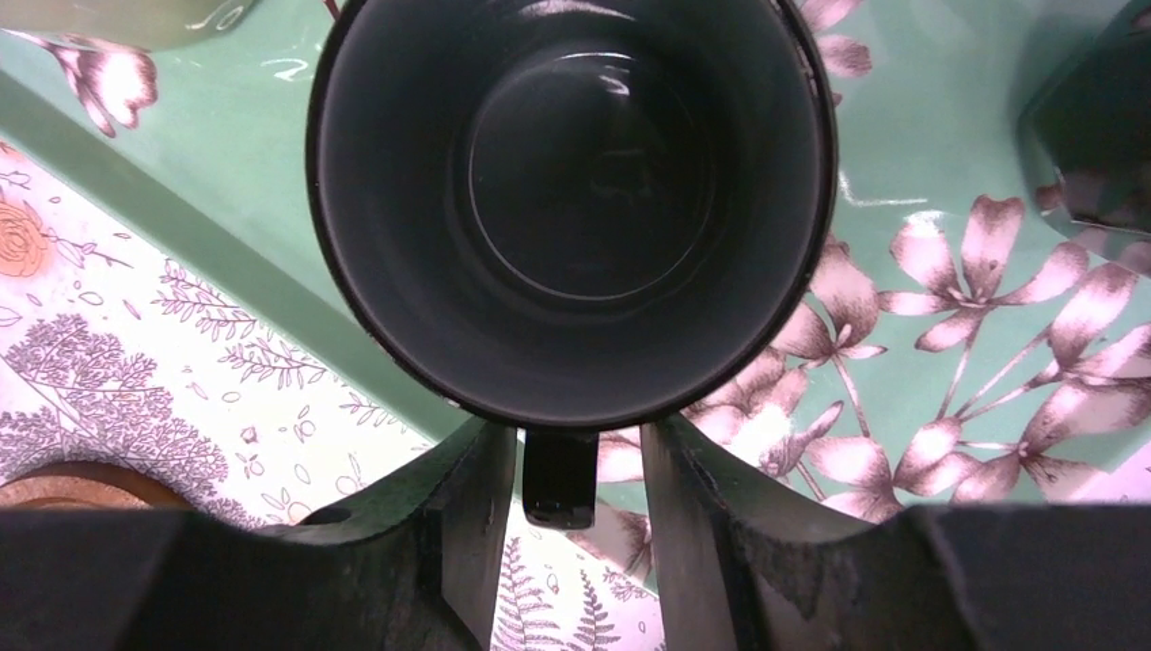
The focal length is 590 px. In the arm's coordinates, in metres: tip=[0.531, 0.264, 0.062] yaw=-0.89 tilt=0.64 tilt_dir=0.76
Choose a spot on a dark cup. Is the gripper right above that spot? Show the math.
Dark cup: pixel (573, 148)
Where the gripper would land: (577, 404)
Gap right in the image: about 0.001 m
Gap up in the image: about 0.063 m
Image right, in the arm's axes = (cos(yaw), sin(yaw)) = (cos(-0.89), sin(-0.89)) = (0.629, -0.777)
Image up, in the arm's axes = (-sin(yaw), cos(yaw)) = (0.777, 0.629)
Move = gap right * image right + gap up * image up = 0.001 * (0.629, -0.777) + 0.063 * (0.777, 0.629) = (0.050, 0.039) m
Goal = tip + move = (0.531, 0.264) + (0.050, 0.039) = (0.581, 0.303) m
Length of the move = sqrt(0.050^2 + 0.039^2) = 0.063 m
Lined up (within 0.02 m)? 0.063 >= 0.02, so no
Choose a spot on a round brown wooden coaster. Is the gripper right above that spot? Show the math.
Round brown wooden coaster: pixel (78, 484)
Where the gripper would land: (577, 404)
Gap right in the image: about -0.193 m
Gap up in the image: about -0.052 m
Image right, in the arm's axes = (cos(yaw), sin(yaw)) = (cos(-0.89), sin(-0.89)) = (0.629, -0.777)
Image up, in the arm's axes = (-sin(yaw), cos(yaw)) = (0.777, 0.629)
Move = gap right * image right + gap up * image up = -0.193 * (0.629, -0.777) + (-0.052) * (0.777, 0.629) = (-0.162, 0.117) m
Goal = tip + move = (0.531, 0.264) + (-0.162, 0.117) = (0.369, 0.381) m
Length of the move = sqrt((-0.162)^2 + 0.117^2) = 0.200 m
Lined up (within 0.02 m)? 0.200 >= 0.02, so no
